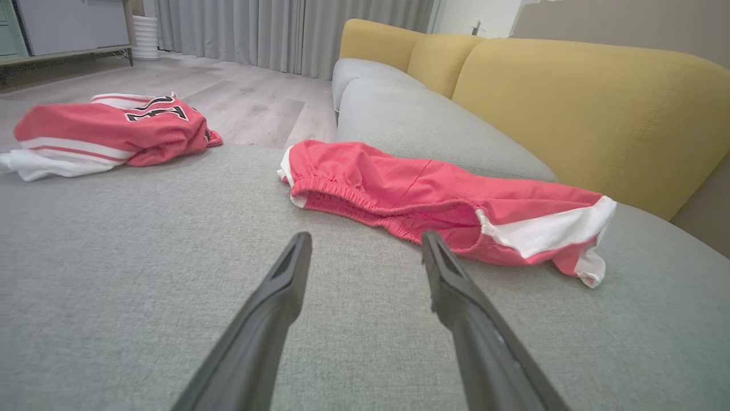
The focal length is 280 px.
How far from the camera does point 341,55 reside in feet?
8.844

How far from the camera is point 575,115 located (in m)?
0.767

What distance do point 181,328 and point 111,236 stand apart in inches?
4.38

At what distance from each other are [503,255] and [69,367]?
0.966 feet

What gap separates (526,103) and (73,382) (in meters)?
1.211

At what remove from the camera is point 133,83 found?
72.83 inches

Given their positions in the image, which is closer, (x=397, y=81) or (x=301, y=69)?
(x=397, y=81)

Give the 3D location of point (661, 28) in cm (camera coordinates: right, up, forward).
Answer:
(94.3, 60.6, 81.8)

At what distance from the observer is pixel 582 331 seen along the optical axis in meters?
0.217

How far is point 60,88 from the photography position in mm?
1521

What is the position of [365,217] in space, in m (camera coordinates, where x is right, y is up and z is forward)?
(0.000, 0.000, 0.276)

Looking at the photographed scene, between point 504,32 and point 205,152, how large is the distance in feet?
6.539

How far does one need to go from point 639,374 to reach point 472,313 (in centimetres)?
23.5

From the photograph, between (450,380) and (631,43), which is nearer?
(450,380)

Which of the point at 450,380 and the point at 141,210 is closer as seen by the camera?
the point at 450,380

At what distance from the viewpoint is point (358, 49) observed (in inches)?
102.44

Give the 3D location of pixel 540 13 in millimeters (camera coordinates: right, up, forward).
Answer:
(905, 1060, 1394)

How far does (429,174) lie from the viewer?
0.310m

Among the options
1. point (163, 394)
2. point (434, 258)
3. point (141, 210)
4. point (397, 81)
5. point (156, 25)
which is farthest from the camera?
point (156, 25)

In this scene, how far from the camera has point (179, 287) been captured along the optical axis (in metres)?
0.185

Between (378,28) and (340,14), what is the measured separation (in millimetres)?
923

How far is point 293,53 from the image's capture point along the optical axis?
328.4cm

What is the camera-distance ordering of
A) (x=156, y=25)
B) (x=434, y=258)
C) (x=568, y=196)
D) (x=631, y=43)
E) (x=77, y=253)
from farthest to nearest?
(x=156, y=25), (x=631, y=43), (x=568, y=196), (x=77, y=253), (x=434, y=258)
